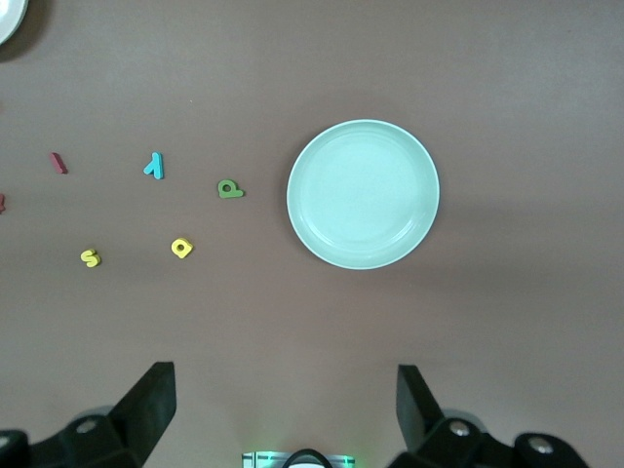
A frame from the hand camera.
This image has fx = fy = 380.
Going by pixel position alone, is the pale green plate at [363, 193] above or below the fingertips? Above.
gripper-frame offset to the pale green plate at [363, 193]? 0.080 m right, 0.076 m up, 0.357 m forward.
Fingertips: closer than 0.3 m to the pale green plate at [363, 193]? Nope.
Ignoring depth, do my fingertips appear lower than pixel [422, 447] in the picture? Nope.
